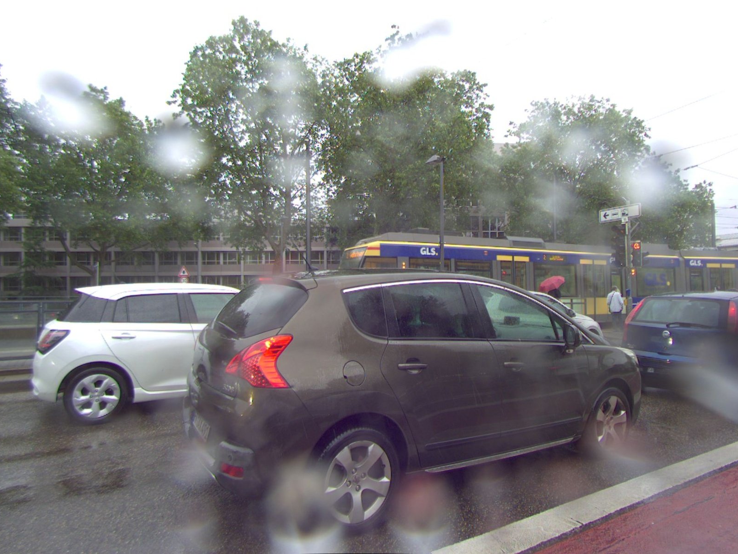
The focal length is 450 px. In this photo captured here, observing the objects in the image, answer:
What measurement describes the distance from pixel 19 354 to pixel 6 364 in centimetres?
22

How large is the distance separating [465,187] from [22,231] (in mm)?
52210

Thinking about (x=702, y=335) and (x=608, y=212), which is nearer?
(x=702, y=335)

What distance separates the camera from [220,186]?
36.6 m

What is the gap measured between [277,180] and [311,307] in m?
30.5

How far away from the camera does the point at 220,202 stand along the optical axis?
37.2 meters

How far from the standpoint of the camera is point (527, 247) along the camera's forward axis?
55.9 ft

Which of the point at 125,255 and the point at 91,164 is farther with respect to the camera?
the point at 125,255

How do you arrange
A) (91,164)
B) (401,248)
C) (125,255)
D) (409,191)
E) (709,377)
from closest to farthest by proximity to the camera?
(709,377), (401,248), (409,191), (91,164), (125,255)

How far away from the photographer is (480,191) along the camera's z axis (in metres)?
43.4

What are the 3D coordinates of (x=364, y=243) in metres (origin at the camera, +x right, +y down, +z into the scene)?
(-0.14, -1.00, 14.21)

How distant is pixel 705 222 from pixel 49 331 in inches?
3223

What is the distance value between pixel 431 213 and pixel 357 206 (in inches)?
544

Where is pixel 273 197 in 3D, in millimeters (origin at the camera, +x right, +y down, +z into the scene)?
(-7781, -6186, 36942)

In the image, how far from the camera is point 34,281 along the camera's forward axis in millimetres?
52648

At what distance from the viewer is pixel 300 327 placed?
2.72 m

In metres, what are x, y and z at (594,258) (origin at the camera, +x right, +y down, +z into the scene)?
(9.16, -0.71, 18.62)

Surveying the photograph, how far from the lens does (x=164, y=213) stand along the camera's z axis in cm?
4953

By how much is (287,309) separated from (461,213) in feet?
159

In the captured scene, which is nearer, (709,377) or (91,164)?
(709,377)

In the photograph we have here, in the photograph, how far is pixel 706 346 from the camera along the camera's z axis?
5.91m

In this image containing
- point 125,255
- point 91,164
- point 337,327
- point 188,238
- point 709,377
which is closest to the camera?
point 337,327

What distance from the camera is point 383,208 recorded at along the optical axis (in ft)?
112
